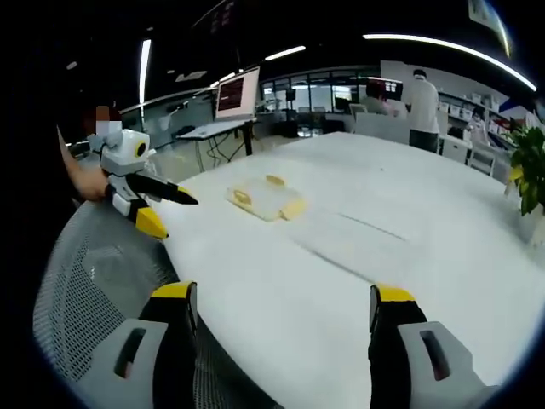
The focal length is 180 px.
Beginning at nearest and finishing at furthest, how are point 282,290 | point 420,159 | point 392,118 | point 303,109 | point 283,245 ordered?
point 282,290 → point 283,245 → point 420,159 → point 392,118 → point 303,109

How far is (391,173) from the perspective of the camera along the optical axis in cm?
48.9

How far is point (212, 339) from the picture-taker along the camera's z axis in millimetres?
151

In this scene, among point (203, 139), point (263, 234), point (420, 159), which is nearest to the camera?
point (263, 234)

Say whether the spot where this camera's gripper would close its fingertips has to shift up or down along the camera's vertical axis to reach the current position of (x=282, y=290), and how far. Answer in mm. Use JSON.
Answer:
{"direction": "down", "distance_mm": 47}

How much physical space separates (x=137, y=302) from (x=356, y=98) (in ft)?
17.283

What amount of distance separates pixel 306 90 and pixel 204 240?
17.976 ft

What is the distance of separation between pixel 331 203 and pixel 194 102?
5.728 meters

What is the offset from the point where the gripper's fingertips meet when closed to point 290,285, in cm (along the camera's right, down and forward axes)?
(0.4, 4.3, 8.4)

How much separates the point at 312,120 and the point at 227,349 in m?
5.173

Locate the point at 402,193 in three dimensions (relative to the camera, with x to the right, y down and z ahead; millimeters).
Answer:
(310, -34, 377)

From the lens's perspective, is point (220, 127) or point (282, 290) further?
point (220, 127)

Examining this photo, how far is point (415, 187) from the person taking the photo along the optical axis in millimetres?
402

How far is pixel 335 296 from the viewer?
19.0 cm

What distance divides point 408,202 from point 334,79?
17.118ft

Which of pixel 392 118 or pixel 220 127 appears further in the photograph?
pixel 392 118

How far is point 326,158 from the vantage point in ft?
2.084

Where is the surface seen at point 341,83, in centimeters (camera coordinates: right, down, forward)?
(174.0, -343.0, 389.9)

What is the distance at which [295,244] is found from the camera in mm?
276

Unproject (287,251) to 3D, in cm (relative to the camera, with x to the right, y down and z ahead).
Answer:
(1.3, 6.6, 26.5)

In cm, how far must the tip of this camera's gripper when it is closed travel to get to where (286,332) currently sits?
8.4

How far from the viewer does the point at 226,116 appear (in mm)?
794

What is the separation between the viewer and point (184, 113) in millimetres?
4317

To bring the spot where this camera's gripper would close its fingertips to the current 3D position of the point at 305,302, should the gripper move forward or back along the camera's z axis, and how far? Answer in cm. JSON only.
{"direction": "forward", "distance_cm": 6.2}

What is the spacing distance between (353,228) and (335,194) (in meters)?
0.124

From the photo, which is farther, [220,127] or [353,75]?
[353,75]

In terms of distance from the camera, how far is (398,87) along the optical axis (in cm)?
202.4
